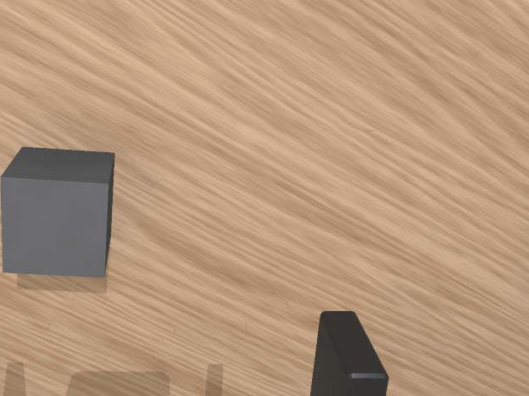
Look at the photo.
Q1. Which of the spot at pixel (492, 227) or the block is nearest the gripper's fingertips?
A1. block

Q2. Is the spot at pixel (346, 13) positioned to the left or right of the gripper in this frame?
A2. right

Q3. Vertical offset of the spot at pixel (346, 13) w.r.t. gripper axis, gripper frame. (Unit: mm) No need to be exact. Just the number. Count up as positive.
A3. 50

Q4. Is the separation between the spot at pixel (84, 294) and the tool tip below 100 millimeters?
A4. no

